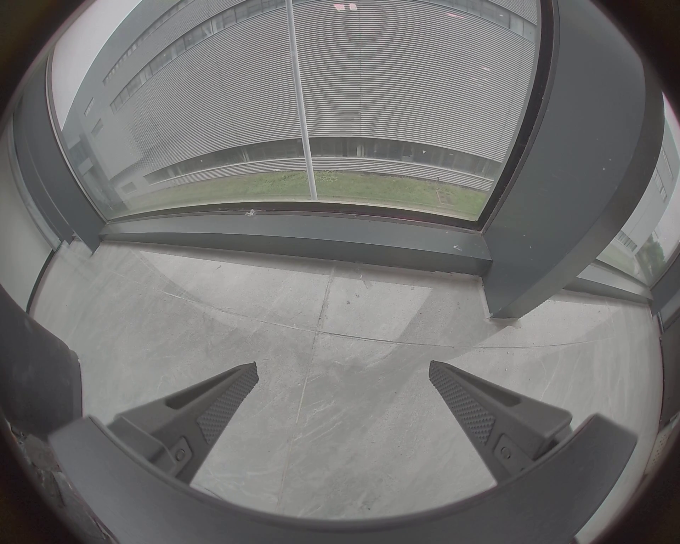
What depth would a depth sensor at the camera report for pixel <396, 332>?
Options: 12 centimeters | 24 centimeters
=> 24 centimeters
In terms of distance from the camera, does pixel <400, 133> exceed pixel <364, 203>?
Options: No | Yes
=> No
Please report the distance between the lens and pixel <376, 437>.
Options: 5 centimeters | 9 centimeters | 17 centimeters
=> 17 centimeters
